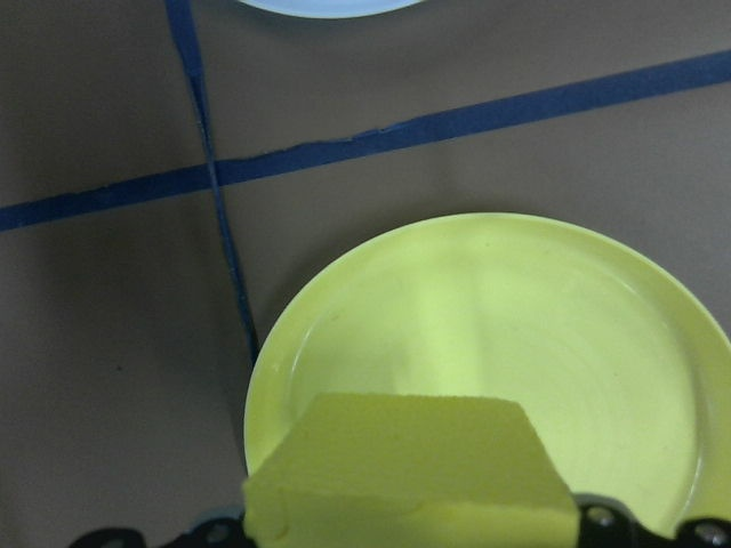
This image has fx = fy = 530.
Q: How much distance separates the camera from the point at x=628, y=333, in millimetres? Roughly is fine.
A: 211 mm
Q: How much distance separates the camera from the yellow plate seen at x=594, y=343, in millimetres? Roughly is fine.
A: 213 mm
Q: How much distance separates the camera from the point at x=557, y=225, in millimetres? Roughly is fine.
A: 200 mm
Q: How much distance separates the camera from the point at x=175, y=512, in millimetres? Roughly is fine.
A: 261 mm
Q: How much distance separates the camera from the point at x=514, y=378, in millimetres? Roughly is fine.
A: 221 mm
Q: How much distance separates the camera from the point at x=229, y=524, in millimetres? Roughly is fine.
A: 109 mm
